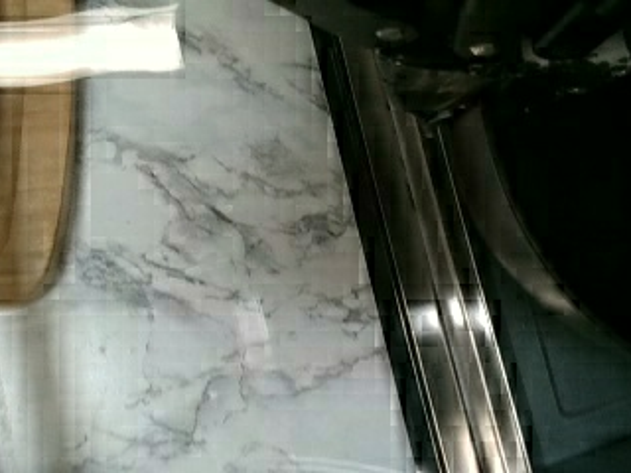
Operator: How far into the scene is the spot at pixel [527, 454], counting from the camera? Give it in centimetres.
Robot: Depth: 22.2 cm.
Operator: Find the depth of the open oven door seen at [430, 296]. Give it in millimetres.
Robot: I'd say 228 mm.
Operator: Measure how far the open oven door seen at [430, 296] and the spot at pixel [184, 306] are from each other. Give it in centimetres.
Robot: Around 9.6 cm.
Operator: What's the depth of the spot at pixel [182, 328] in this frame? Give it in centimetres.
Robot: Somewhere near 24.1 cm.
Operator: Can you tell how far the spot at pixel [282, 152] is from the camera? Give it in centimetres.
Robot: It's 26.3 cm away.
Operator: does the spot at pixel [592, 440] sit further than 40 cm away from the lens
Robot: no
